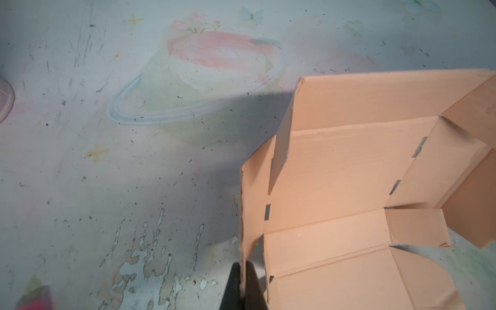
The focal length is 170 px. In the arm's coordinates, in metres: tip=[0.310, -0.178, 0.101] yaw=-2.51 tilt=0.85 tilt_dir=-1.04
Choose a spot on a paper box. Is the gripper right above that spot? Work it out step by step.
Paper box: at (381, 141)
Where the gripper would land: (232, 252)
Error right in the picture: about 0.113 m
Error up in the picture: about 0.081 m
Picture right, in the arm's axes = (cos(yaw), sin(yaw)) = (cos(-2.51), sin(-2.51)) = (-0.807, -0.590)
Picture up, in the arm's axes = (-sin(yaw), cos(yaw)) = (0.590, -0.807)
Move = error right * picture right + error up * picture up = 0.113 * (-0.807, -0.590) + 0.081 * (0.590, -0.807) = (-0.043, -0.132) m
New position = tip + move = (0.310, -0.178) + (-0.043, -0.132) = (0.267, -0.310) m
Distance to move = sqrt((-0.043)^2 + (-0.132)^2) = 0.139 m
Lined up (within 0.02 m)? 0.139 >= 0.02, so no
